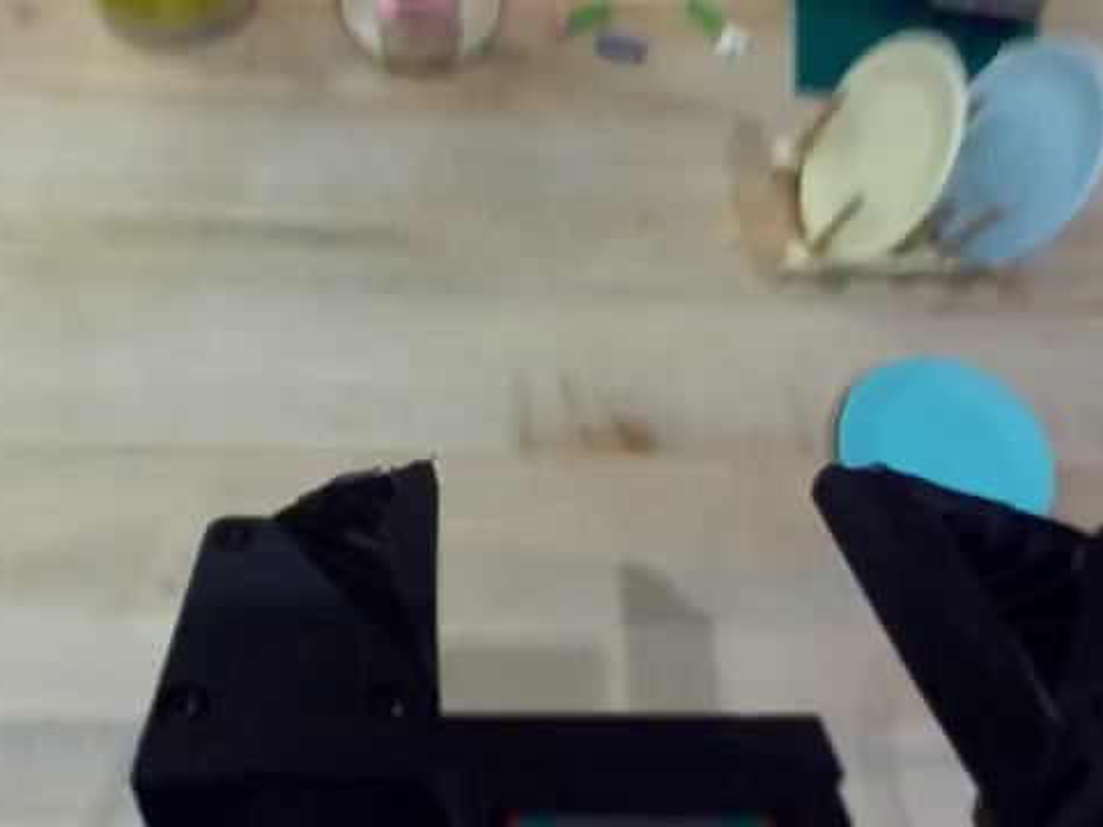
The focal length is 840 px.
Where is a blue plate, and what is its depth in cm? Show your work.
Location: (938, 423)
Opposite edges: (846, 398), (1051, 450)
Size in the image = √((1051 - 846)² + (450 - 398)²) = 211 px
True size ≈ 11.1 cm
Depth = focal length × true size / size in the image = 840 × 11.1 / 211 = 44.2 cm
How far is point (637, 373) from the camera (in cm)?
46.2
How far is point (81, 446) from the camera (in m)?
0.44
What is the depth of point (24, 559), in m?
0.42
